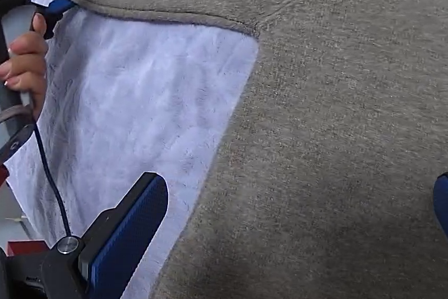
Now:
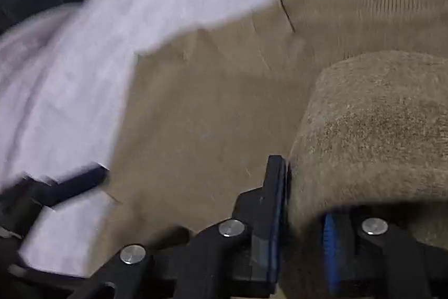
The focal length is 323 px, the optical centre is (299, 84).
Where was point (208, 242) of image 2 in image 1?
on the gripper
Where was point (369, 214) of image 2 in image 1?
on the gripper
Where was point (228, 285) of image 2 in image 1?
on the gripper
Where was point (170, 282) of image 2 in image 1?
on the gripper
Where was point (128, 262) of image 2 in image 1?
on the gripper
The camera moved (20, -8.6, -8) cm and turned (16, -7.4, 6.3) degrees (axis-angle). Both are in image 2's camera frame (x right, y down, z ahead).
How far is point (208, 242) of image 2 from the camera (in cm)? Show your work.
Match in image 1: it moves with the camera, so can't triangulate
Estimated depth ≈ 7.1 cm
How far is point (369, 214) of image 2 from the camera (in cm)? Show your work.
Match in image 1: it moves with the camera, so can't triangulate
Estimated depth ≈ 8.7 cm
